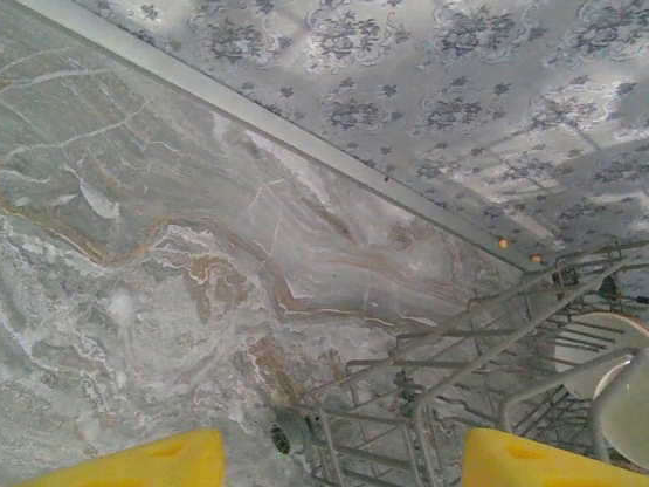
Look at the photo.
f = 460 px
hand lateral shift for the rack near <381, 430> - right by 3.7 cm
distance camera to the rack near <381, 430> - 42.0 cm
